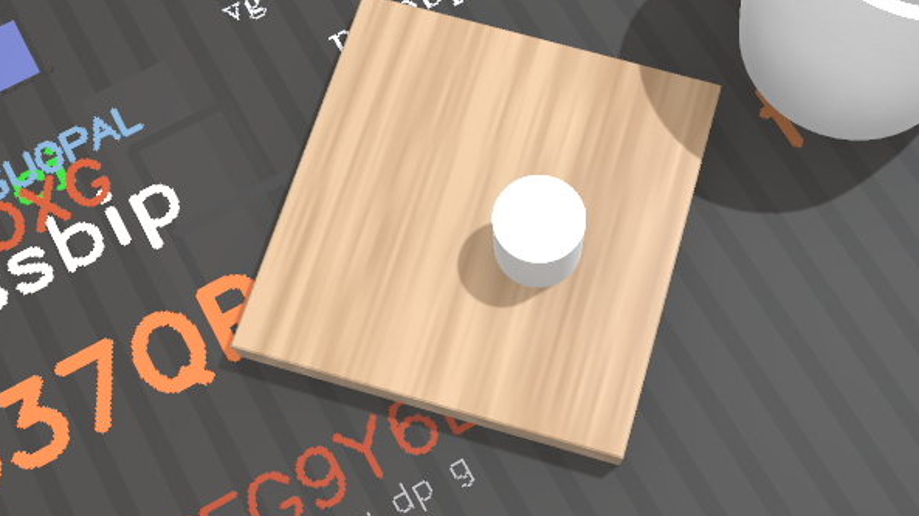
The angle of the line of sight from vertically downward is 19 degrees.
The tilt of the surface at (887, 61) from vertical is 2 degrees.
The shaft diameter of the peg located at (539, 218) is 23 millimeters.
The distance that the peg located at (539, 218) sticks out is 19 millimeters.
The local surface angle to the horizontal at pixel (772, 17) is 86 degrees.
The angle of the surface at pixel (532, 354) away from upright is 90 degrees.
